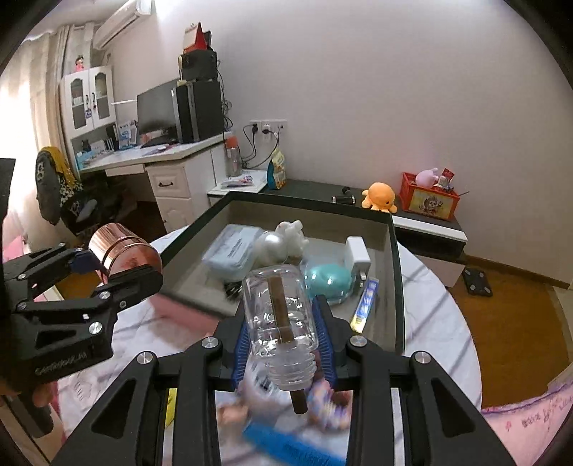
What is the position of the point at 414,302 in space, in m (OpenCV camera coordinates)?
(0.172, 0.073, 0.242)

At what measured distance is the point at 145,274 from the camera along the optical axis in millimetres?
120

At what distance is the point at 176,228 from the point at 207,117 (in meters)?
0.701

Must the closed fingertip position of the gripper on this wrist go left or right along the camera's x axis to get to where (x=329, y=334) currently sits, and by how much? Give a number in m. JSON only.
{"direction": "right", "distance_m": 0.018}

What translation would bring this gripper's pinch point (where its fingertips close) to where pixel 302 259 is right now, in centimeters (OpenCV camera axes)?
(2.7, -1.6, 18.0)

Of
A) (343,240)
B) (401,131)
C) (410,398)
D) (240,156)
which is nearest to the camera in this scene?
(410,398)

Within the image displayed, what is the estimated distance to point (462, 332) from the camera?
192mm

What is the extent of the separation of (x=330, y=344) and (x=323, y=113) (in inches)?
51.67

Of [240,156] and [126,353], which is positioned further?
[240,156]

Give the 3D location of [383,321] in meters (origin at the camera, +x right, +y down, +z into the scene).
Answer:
(0.109, 0.082, 0.211)

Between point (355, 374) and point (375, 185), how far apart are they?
1.112m

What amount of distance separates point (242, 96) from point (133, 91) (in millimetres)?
1198

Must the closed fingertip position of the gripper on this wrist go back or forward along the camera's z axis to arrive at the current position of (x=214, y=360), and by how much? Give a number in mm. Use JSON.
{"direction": "back", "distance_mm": 59}

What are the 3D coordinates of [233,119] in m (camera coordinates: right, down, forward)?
(-0.319, -0.831, 1.272)

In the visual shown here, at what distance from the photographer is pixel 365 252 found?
0.855 ft

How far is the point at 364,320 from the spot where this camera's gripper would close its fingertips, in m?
0.121

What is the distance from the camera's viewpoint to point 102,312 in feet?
0.278

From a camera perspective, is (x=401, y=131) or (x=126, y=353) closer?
(x=126, y=353)

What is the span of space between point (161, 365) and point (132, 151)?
6.075 feet

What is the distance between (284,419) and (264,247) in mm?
200

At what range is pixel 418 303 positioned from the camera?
239 mm

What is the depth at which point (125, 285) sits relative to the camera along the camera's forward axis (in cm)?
10.7

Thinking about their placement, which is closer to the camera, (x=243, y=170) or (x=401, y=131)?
(x=401, y=131)

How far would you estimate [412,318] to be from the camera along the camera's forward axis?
0.223m

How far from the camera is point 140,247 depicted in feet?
0.401

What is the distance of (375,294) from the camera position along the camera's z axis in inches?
9.22

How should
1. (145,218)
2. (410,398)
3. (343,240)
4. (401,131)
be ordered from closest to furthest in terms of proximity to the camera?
1. (410,398)
2. (343,240)
3. (401,131)
4. (145,218)
